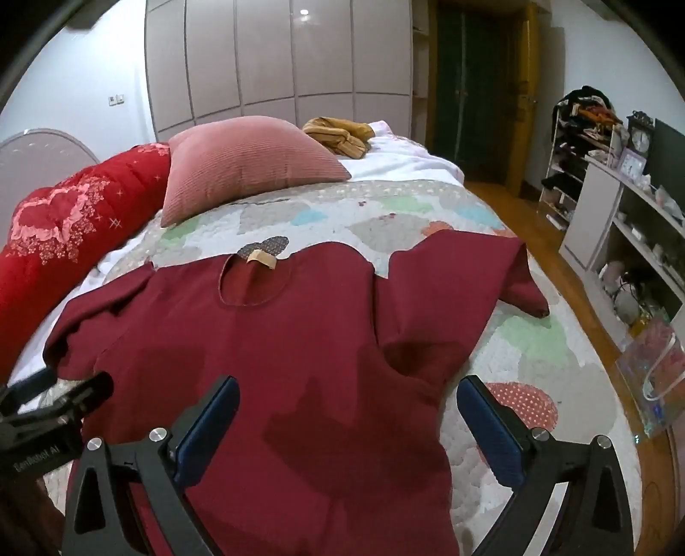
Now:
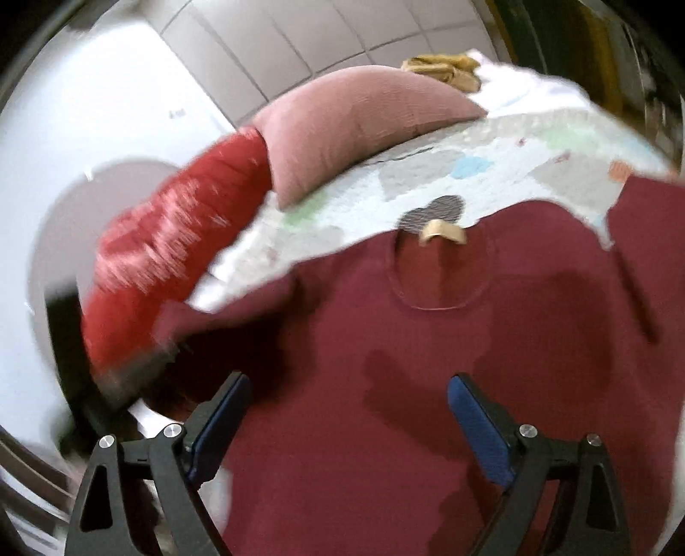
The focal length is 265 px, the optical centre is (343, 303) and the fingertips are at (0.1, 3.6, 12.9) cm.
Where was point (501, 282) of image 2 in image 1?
[288, 294]
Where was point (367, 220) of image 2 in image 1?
[220, 246]
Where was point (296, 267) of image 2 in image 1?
[159, 270]
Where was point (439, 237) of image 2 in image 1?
[256, 261]
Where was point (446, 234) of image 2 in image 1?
[261, 260]
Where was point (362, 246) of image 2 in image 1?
[208, 263]
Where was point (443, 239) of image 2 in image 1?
[258, 263]
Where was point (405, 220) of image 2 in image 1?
[244, 249]
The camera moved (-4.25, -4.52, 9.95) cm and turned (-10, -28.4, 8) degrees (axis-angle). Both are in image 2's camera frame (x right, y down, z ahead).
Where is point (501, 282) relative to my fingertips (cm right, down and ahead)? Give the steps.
Same point in image 1: (288, 294)
Lens distortion: too large to triangulate
Depth ≈ 17.0 cm
Right of the camera ≈ 11.6 cm
Down from the camera ≈ -1.5 cm
From the fingertips = (right, down, depth) − fingertips = (11.6, -1.5, 17.0) − (0.1, 3.6, 12.9) = (11.5, -5.1, 4.1) cm
Between the fingers? no
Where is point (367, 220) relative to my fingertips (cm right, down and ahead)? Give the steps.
Same point in image 1: (220, 246)
Lens distortion: too large to triangulate
Depth ≈ 31.6 cm
Right of the camera ≈ 2.9 cm
Down from the camera ≈ -10.3 cm
From the fingertips = (right, down, depth) − fingertips = (2.9, -10.3, 31.6) − (0.1, 3.6, 12.9) = (2.8, -13.9, 18.7) cm
Between the fingers? no
